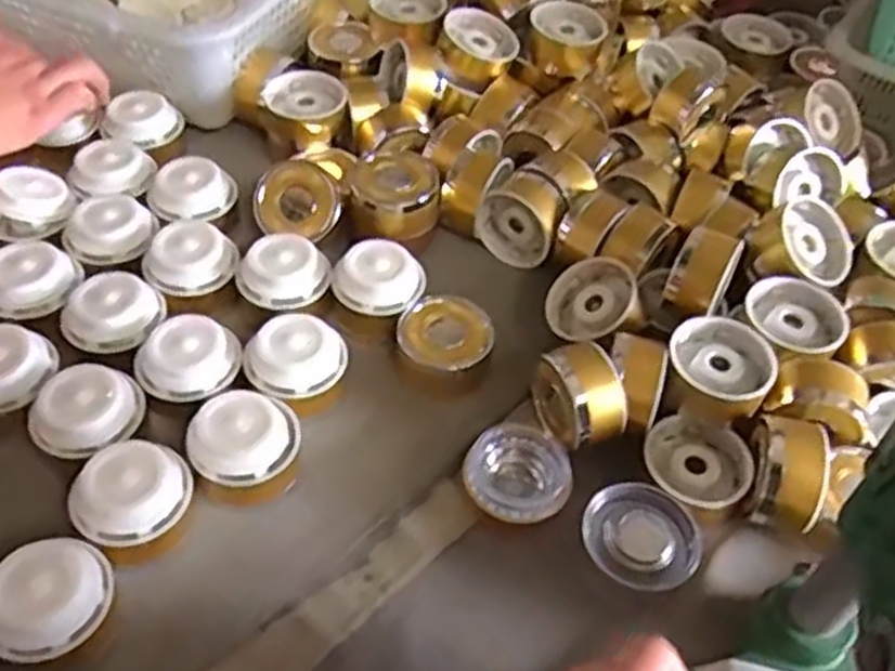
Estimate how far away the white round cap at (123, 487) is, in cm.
49.6
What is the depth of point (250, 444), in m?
0.509
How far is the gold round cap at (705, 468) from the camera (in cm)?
56.2
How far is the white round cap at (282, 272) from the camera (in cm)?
62.2
